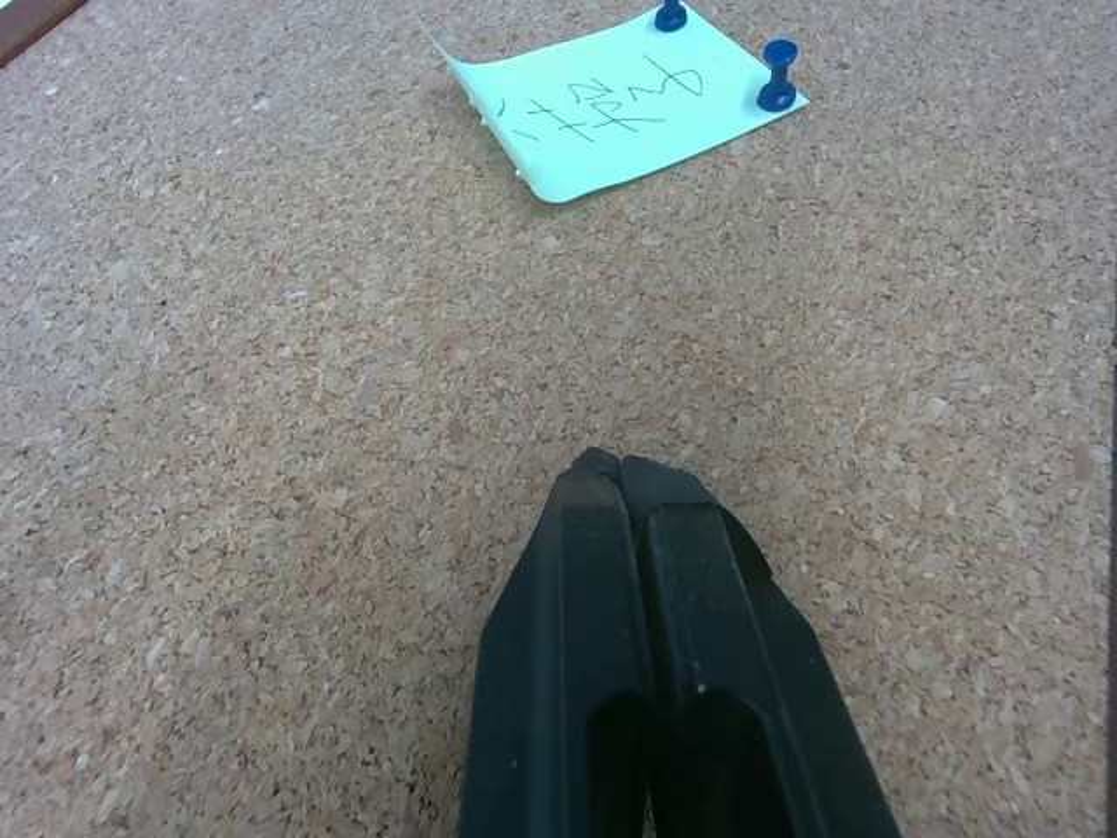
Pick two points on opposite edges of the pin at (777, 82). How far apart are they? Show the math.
Real span ~ 1.3 cm
Edge pixels: (777, 41), (777, 110)
Span in pixels = 110 - 41 = 69 px
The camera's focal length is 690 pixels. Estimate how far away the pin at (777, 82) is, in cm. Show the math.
Depth = focal length * real span / span in pixels = 690 * 1.3 / 69 = 13.0 cm
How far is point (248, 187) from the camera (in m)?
0.145
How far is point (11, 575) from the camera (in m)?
0.104
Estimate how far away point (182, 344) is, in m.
0.125
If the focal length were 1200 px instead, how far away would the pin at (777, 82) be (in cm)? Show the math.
Depth = focal length * real span / span in pixels = 1200 * 1.3 / 69 = 22.6 cm
